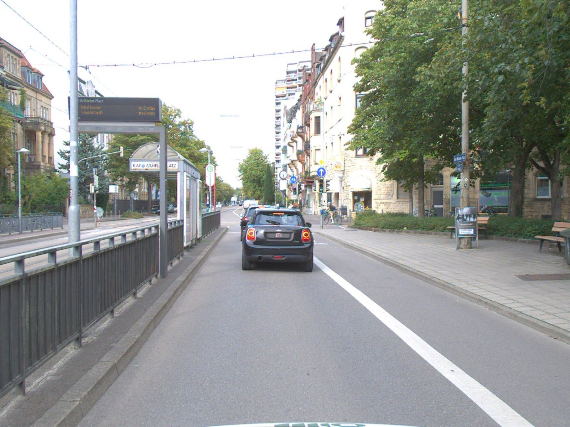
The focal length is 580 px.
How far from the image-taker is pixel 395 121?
26.7m

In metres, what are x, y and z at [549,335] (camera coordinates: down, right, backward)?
(1.45, 3.29, -7.15)

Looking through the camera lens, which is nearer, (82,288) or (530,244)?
(82,288)

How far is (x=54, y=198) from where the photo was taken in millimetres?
54511

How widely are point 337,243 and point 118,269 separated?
1718 cm

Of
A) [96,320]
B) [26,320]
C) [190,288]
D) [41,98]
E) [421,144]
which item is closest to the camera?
[26,320]

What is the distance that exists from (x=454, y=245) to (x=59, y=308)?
1597 centimetres

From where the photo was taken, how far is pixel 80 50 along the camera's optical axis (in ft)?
19.6

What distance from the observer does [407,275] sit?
13.1 meters

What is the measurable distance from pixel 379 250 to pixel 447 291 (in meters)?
7.76

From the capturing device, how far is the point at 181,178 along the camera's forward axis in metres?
15.1

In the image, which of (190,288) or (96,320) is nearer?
(96,320)

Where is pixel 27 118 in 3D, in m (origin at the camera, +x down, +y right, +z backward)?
(-9.95, -28.10, -63.08)

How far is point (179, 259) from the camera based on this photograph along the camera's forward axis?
1399cm

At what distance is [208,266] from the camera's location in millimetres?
14030

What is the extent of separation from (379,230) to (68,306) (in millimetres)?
23847

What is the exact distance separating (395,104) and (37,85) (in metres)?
52.8

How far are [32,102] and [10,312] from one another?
66.8 metres

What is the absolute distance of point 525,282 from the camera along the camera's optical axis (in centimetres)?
1057

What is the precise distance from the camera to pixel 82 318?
18.7 feet

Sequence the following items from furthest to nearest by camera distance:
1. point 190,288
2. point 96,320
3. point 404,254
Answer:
point 404,254, point 190,288, point 96,320

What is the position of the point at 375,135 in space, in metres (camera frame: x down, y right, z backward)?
(-3.81, 4.65, -29.47)
